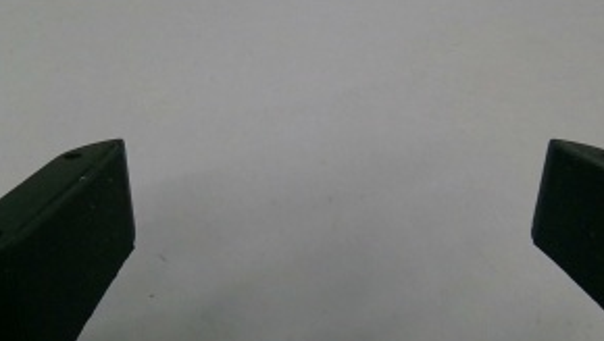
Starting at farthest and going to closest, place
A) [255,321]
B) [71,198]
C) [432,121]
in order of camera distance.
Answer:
[432,121] → [255,321] → [71,198]

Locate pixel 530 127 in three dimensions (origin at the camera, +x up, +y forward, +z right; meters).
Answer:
(0.017, 0.176, 0.090)

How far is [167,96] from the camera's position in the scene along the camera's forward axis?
6.29 inches

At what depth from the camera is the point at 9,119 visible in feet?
0.481

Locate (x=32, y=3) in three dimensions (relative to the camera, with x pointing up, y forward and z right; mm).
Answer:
(66, 175, -106)

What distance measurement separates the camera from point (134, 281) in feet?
0.412

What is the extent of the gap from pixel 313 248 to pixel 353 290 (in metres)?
0.017

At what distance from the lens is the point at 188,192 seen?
0.142 meters

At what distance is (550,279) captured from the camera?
0.143 m

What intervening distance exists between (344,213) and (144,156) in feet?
0.220

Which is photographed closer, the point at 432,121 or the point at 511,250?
the point at 511,250

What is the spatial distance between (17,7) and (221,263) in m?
0.132

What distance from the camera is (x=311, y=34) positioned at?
0.187 meters

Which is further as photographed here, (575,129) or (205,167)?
(575,129)

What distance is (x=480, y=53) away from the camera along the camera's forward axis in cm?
19.5

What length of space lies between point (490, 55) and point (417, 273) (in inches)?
4.36

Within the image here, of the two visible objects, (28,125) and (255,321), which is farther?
(28,125)

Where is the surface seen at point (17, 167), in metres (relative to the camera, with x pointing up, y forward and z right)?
(0.001, 0.138, -0.087)

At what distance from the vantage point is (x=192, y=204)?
0.140m

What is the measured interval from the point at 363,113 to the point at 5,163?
0.119m

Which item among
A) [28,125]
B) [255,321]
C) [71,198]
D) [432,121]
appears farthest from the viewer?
[432,121]

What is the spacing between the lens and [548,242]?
95 millimetres

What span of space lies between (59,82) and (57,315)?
0.367ft
